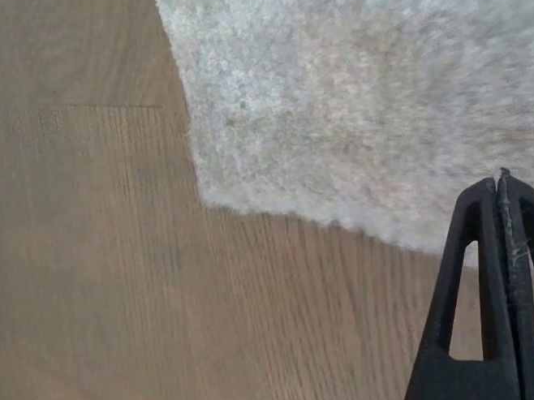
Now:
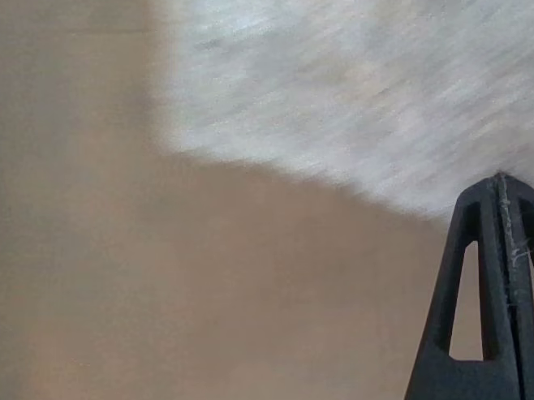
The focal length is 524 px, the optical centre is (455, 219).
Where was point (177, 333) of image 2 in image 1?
[198, 364]
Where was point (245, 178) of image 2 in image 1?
[265, 230]
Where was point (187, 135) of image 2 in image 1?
[207, 196]
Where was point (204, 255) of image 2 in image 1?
[225, 295]
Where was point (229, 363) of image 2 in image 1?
[252, 384]
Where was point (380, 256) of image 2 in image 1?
[389, 284]
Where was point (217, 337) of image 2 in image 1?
[240, 363]
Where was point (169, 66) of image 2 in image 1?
[188, 139]
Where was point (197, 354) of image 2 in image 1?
[220, 381]
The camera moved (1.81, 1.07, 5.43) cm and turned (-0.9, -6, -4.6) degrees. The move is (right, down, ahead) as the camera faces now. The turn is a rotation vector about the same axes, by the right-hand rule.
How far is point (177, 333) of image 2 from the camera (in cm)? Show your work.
Match in image 1: (198, 364)
Lens distortion: small
Without the rotation = (198, 364) rotated by (0.9, 6, 4.6) degrees = (254, 331)
Parallax in x = 254 − 177 = 77 px
Pixels from centre = 254 − 455 = -201 px
Depth = (focal length × move right − pixels from centre × move ahead) ÷ parallax = (524 × 1.81 − (-201) × 5.43) ÷ 77 = (948.44 − (-1091.43)) ÷ 77 = 2039.87 ÷ 77 = 26.5 cm
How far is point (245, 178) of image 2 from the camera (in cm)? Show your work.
Match in image 1: (265, 230)
Lens distortion: small
Without the rotation = (265, 230) rotated by (0.9, 6, 4.6) degrees = (325, 209)
Parallax in x = 325 − 245 = 80 px
Pixels from centre = 325 − 455 = -130 px
Depth = (focal length × move right − pixels from centre × move ahead) ÷ parallax = (524 × 1.81 − (-130) × 5.43) ÷ 80 = (948.44 − (-705.9)) ÷ 80 = 1654.34 ÷ 80 = 20.7 cm
